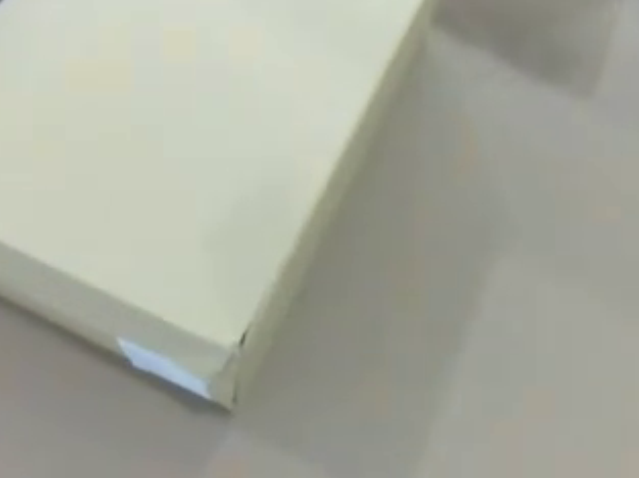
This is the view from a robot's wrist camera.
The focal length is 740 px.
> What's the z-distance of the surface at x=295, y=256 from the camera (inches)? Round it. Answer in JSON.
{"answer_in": 14}
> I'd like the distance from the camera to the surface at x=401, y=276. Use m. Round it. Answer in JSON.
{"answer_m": 0.48}
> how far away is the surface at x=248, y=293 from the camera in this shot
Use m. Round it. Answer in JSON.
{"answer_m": 0.33}
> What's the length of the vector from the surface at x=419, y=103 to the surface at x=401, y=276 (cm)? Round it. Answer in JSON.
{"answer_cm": 15}
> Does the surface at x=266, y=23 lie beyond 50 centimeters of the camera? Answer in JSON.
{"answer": false}
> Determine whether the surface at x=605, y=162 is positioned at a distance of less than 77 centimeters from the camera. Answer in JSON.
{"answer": true}
